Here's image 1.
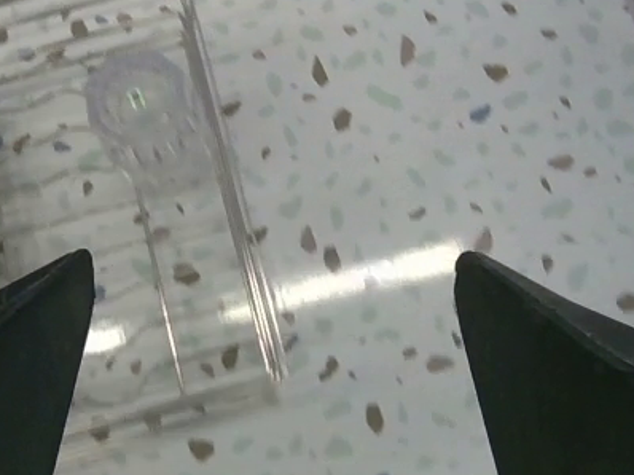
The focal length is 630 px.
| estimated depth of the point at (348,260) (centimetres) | 49 |
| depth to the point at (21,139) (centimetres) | 50 |
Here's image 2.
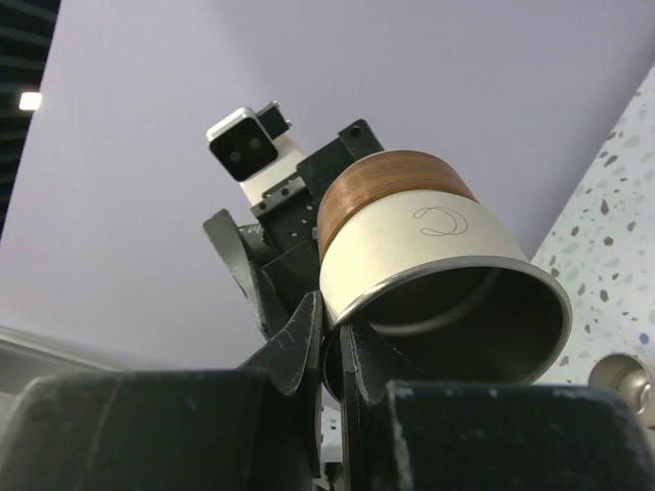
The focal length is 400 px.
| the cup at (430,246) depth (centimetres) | 11 |
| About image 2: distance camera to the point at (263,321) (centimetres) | 21 |
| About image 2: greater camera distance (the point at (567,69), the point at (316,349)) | point at (567,69) |
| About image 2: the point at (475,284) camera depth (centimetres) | 17 |
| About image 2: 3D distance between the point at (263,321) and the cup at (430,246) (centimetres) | 13 |
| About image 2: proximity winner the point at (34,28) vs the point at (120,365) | point at (120,365) |
